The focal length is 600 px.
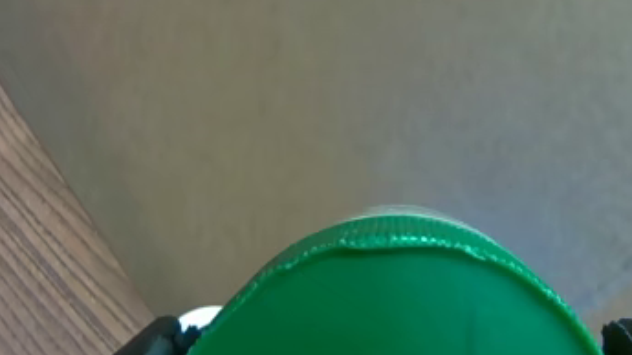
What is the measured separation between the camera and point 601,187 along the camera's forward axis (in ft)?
0.717

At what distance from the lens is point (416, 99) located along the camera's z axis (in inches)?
10.06

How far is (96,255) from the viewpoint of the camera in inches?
13.19

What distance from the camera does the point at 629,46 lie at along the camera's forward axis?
0.675ft

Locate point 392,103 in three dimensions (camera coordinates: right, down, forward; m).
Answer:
(0.035, -0.033, 0.262)

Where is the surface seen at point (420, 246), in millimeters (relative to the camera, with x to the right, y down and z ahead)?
(14, 9, 76)

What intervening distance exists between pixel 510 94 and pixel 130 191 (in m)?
0.221

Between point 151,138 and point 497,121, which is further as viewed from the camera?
point 151,138

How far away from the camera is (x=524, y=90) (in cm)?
22.9

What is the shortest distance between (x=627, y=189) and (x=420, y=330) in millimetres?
175

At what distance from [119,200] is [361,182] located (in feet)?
0.506

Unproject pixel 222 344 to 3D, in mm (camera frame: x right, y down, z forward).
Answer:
(-11, 21, 78)

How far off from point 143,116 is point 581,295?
0.798 feet

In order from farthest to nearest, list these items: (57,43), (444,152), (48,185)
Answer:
(57,43) > (48,185) > (444,152)

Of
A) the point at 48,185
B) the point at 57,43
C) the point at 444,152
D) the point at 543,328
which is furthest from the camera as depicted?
the point at 57,43

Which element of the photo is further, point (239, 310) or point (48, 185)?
point (48, 185)

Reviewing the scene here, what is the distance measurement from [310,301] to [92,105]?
1.043 ft

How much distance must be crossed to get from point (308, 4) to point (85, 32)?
0.150 meters

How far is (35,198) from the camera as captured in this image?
335mm

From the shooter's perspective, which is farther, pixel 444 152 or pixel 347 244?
pixel 444 152

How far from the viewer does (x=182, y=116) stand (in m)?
0.328

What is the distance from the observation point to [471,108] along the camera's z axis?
0.243 metres

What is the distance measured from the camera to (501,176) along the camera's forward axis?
24.0 centimetres
